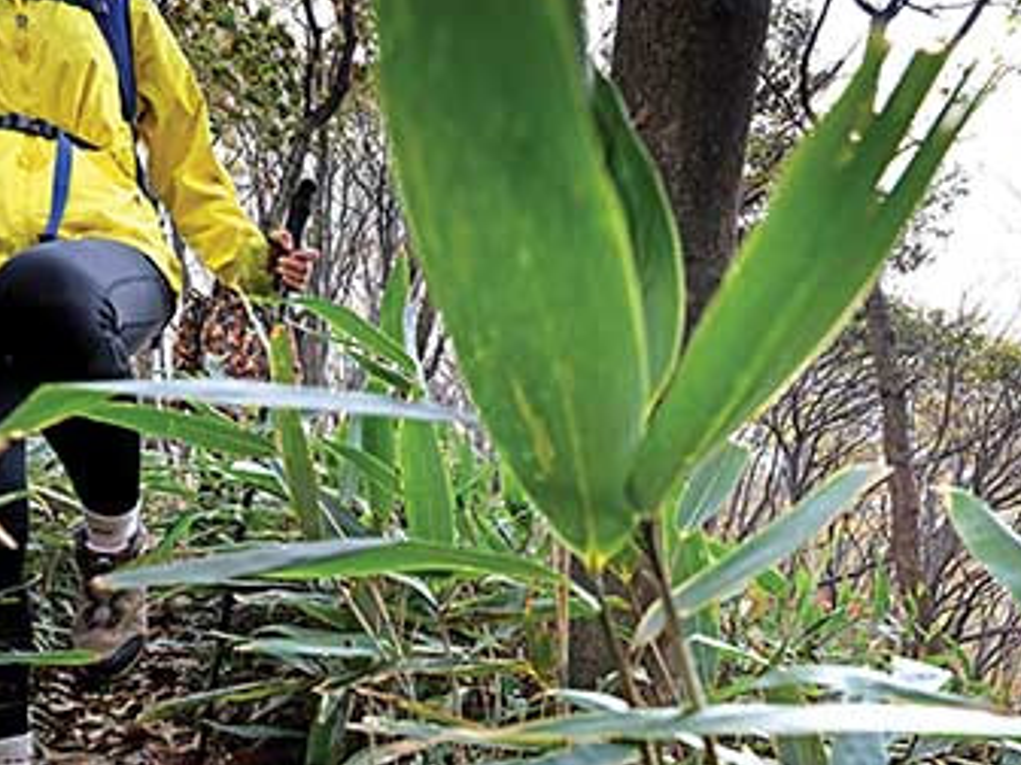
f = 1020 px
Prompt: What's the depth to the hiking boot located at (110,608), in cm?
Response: approximately 157.0 cm

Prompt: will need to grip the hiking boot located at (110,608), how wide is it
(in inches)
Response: approximately 4.0 in

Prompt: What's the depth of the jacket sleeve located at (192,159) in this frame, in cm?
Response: approximately 169.2 cm

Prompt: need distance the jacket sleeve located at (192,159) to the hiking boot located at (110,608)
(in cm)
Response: approximately 75.2 cm

